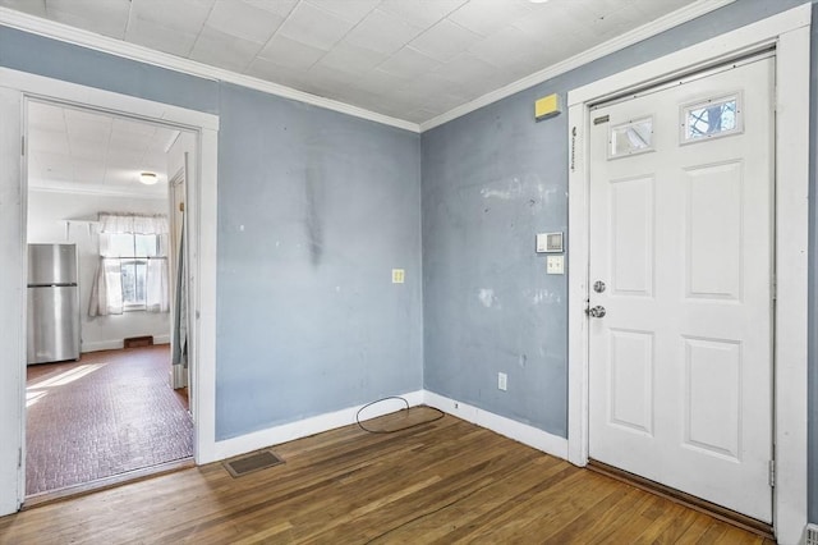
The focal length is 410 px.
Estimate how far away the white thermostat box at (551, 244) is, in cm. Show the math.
Edges: (535, 242), (564, 242)
Actual span ≈ 19.1 cm
Span in the image = 564 - 535 = 29 px
Distance = focal length · actual span / span in the image = 410 · 19.1 / 29 = 270.0 cm
